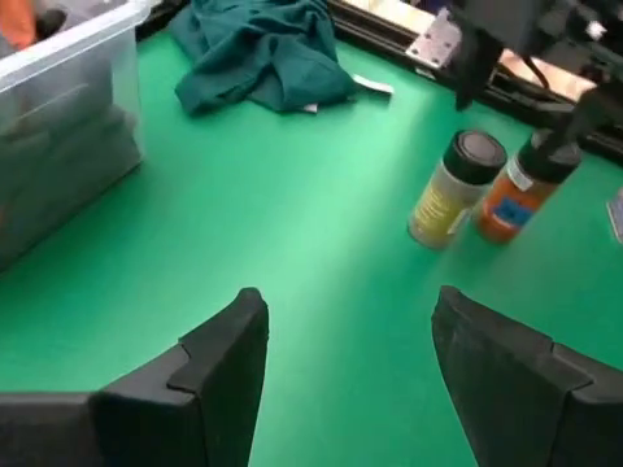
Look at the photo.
Getting the TCP in line with the cap near (475, 157) takes 11 cm to the right and 1 cm up.
The axial distance from the jaws to the cap near (475, 157) is 22 cm.
